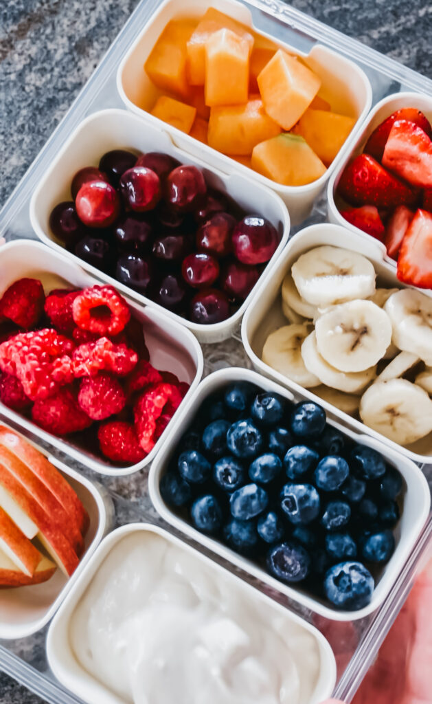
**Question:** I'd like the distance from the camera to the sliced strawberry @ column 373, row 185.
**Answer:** 0.355 meters.

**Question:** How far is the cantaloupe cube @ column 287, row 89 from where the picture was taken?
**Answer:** 0.349 meters.

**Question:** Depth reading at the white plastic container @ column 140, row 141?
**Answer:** 0.373 meters.

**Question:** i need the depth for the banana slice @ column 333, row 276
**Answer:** 0.354 meters.

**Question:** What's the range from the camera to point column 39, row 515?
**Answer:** 0.331 meters.

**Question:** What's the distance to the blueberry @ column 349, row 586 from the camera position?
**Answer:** 0.326 meters.

